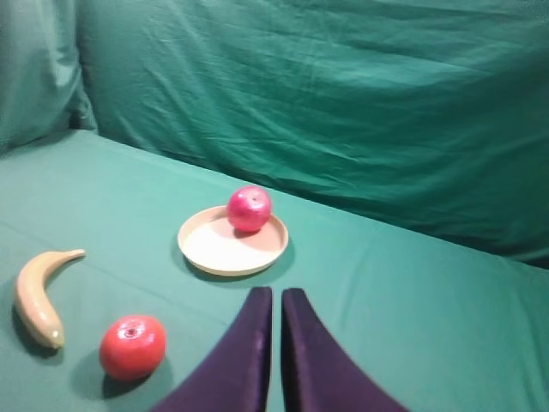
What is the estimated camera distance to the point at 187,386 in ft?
0.24

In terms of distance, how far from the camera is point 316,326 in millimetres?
95

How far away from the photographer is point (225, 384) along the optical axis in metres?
0.07

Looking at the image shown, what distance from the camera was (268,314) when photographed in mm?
100

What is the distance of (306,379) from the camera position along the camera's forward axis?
0.246 feet

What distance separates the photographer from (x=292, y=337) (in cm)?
9.0

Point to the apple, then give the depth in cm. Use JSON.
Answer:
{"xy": [249, 209], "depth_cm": 50.5}

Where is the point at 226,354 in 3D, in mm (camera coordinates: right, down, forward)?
(-9, 30, 83)

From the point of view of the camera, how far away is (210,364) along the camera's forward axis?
0.262 ft

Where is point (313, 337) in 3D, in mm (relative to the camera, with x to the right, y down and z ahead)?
(8, 29, 89)

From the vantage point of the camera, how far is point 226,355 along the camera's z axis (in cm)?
8.2
